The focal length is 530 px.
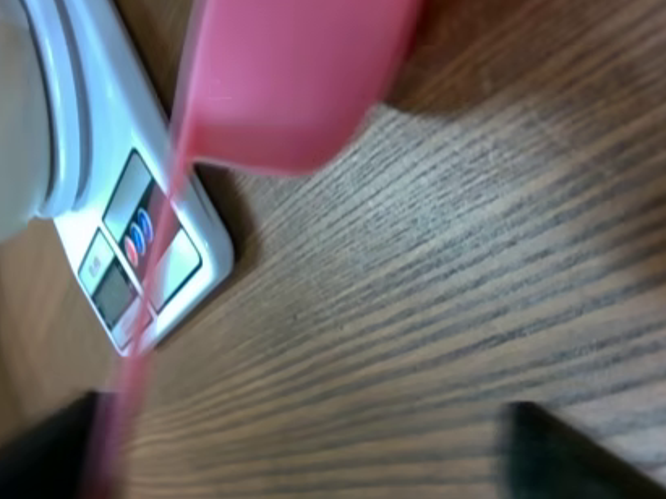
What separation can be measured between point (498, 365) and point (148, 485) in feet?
1.159

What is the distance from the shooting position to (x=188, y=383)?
287 millimetres

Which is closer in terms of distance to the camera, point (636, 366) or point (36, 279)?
point (636, 366)

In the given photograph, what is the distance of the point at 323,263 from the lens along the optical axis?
175 millimetres

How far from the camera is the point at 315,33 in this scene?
10.3 cm

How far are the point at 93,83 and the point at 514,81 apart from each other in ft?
0.584

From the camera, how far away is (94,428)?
0.089 metres

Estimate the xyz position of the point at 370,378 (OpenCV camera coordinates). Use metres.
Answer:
(0.012, 0.042, 0.174)

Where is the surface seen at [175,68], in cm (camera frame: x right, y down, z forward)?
(-6.5, -7.4, 21.0)

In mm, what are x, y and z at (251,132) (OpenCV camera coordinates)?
(-17, -25, 109)

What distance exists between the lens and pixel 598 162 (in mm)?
106

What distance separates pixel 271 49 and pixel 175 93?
12.7 centimetres

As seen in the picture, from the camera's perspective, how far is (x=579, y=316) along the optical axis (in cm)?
11.8

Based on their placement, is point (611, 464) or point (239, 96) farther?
point (239, 96)

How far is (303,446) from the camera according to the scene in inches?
8.50

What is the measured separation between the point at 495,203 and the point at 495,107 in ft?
0.072

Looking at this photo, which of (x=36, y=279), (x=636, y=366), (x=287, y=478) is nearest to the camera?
(x=636, y=366)

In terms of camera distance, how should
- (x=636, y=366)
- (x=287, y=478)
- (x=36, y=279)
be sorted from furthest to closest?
1. (x=36, y=279)
2. (x=287, y=478)
3. (x=636, y=366)

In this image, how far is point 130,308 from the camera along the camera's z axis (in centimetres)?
26.9

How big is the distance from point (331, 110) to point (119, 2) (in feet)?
0.570

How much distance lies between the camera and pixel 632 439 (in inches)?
4.61

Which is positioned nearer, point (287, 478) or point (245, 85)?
point (245, 85)

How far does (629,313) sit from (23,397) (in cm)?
89.1
